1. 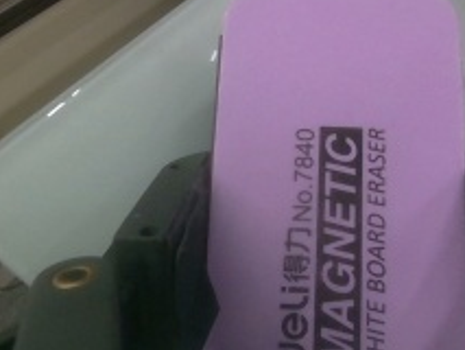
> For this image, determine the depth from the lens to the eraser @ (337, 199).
That's 8.7 cm.
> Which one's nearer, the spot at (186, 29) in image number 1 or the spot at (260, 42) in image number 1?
The spot at (260, 42) in image number 1 sits closer.
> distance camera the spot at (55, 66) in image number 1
Somewhere near 142.4 cm.
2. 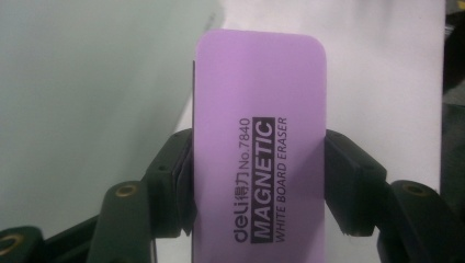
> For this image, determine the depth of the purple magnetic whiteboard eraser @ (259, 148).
8.7 cm from the camera.
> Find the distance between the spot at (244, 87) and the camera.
I'd estimate 8.7 cm.
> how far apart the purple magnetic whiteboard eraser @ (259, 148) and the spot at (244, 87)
My estimate is 2.3 cm.
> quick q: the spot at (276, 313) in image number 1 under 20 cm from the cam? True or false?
True
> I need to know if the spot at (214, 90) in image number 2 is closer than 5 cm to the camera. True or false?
False
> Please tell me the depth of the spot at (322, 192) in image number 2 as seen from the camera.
Its depth is about 8.9 cm.
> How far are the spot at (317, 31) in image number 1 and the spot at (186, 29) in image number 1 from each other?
Approximately 5.0 cm.
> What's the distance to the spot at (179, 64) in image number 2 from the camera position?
The depth is 16.8 cm.
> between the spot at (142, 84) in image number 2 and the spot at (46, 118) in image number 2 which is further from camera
My answer is the spot at (142, 84) in image number 2.
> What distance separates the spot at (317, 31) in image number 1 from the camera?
Maybe 9.1 cm.
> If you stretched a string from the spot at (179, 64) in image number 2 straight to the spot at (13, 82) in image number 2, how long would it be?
Just about 9.6 cm.
